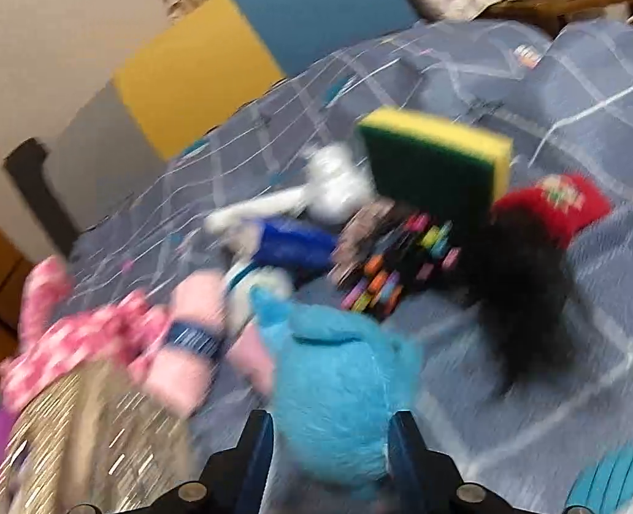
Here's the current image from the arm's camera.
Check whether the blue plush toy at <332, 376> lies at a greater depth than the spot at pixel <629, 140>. No
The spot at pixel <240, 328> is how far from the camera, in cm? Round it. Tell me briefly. Maybe 26 centimeters.
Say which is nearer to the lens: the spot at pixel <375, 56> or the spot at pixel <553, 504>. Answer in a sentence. That's the spot at pixel <553, 504>.
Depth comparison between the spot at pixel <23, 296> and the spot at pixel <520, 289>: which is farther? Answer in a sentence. That's the spot at pixel <23, 296>.
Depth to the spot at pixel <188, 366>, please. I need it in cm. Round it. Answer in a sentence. The camera is 25 centimeters from the spot at pixel <188, 366>.
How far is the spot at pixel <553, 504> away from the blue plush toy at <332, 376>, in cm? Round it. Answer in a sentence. I'd say 11 centimeters.
